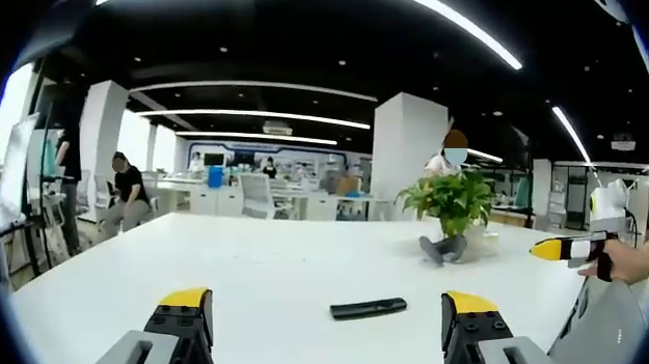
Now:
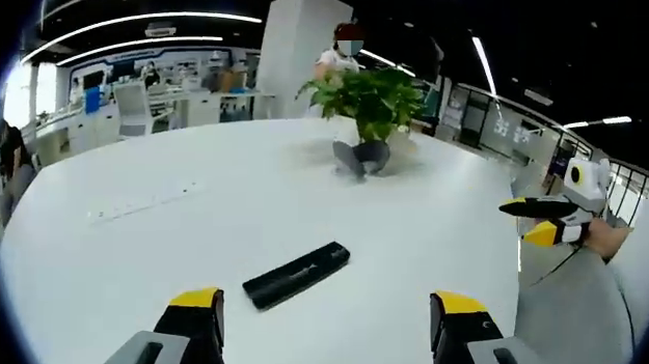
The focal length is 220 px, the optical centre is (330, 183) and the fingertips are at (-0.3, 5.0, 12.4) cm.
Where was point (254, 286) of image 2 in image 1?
[337, 308]
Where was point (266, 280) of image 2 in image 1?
[346, 307]
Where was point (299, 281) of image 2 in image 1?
[367, 312]
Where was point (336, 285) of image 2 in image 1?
[393, 321]
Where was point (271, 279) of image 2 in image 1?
[349, 307]
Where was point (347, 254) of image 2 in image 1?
[405, 305]
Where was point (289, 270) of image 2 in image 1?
[362, 305]
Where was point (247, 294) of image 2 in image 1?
[331, 311]
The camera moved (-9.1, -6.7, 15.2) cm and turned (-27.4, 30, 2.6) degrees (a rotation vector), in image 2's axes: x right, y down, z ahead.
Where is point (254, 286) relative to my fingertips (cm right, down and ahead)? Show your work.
In image 1: (337, 308)
Lens distortion: too large to triangulate
Depth by eye ~ 21.5 cm
Right of the camera ~ -8.4 cm
Down from the camera ~ 11.5 cm
Offset = (right, down, depth) - fingertips = (-8.4, 11.5, 21.5) - (-0.3, 5.0, 12.4) = (-8.1, 6.5, 9.1) cm
Is that point where the fingertips would close? no
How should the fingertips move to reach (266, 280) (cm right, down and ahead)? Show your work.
In image 1: (346, 307)
Lens distortion: too large to triangulate
Depth by eye ~ 22.6 cm
Right of the camera ~ -7.4 cm
Down from the camera ~ 11.1 cm
Offset = (right, down, depth) - fingertips = (-7.4, 11.1, 22.6) - (-0.3, 5.0, 12.4) = (-7.1, 6.1, 10.2) cm
Is that point where the fingertips would close? no
